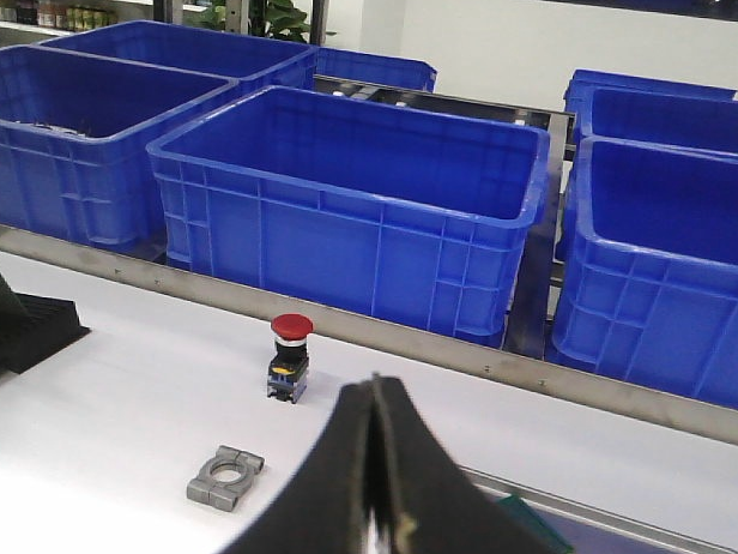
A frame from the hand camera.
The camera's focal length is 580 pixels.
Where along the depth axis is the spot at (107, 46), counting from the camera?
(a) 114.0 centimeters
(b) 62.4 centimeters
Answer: (a)
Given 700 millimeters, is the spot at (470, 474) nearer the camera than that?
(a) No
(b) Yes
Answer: (b)
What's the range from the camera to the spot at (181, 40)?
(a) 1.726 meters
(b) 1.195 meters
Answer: (b)
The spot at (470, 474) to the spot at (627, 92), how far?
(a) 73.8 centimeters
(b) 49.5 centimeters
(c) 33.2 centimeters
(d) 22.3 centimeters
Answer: (a)
